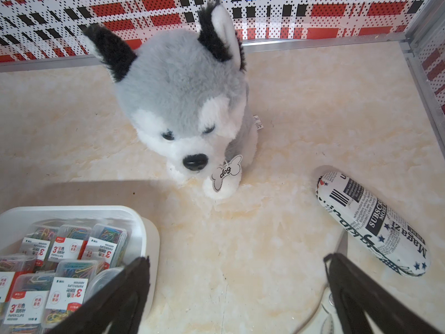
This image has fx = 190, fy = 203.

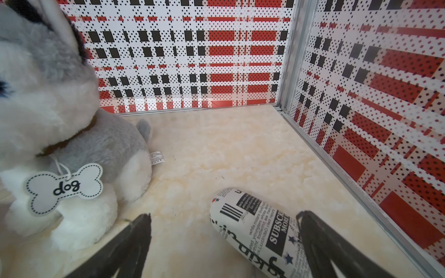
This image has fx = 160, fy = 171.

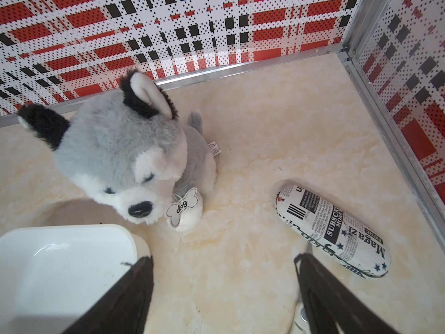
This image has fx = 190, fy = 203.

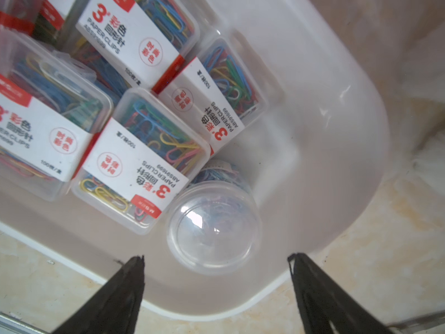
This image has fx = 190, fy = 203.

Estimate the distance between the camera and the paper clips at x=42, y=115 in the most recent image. 9.0 cm
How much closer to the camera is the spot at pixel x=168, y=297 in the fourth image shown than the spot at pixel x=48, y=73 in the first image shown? 36.1 cm
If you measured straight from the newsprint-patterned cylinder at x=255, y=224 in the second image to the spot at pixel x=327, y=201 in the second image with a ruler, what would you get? 13.6 cm
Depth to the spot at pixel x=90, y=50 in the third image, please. 42.1 cm
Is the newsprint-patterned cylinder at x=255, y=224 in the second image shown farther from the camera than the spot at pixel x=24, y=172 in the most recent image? yes
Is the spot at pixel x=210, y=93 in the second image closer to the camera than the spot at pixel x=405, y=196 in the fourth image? no
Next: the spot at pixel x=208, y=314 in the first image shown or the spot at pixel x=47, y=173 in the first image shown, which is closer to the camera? the spot at pixel x=208, y=314 in the first image shown
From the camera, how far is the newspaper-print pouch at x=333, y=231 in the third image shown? 25.7 cm
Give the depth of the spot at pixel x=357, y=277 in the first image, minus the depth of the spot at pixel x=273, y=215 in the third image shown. -23.9 cm
